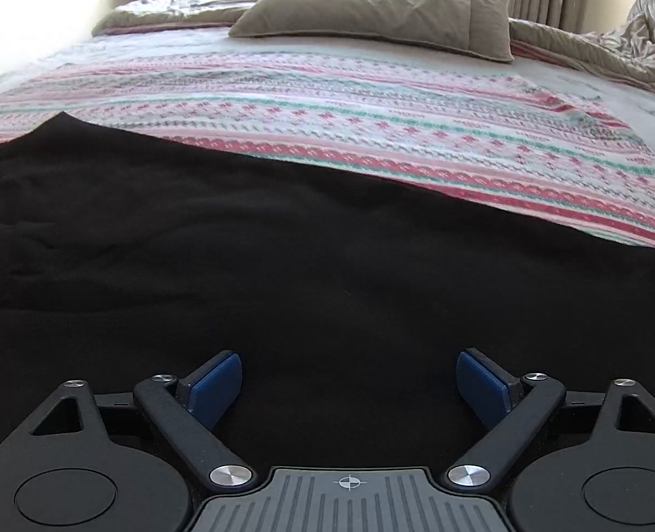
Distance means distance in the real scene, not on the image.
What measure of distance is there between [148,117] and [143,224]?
0.766 feet

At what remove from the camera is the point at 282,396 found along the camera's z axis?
0.468 ft

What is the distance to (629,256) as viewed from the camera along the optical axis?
0.20 m

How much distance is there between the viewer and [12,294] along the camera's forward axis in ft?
0.58

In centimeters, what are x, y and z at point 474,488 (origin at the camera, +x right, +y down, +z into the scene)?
(2.1, 3.3, 5.1)

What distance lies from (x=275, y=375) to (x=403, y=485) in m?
0.10

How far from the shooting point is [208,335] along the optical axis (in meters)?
0.16

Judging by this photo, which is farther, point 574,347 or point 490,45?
point 490,45

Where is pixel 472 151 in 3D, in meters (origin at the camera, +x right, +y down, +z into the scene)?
(0.127, -0.101, 0.332)

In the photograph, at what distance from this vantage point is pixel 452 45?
2.433 feet

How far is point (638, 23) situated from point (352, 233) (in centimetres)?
158.9

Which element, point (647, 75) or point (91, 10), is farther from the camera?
point (91, 10)

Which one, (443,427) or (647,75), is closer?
(443,427)

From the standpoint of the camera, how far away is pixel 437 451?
0.12m

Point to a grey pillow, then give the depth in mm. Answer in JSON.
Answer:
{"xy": [378, 14], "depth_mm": 769}

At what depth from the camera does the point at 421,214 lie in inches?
9.08

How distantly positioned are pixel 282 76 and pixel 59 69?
662 millimetres

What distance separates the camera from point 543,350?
152mm
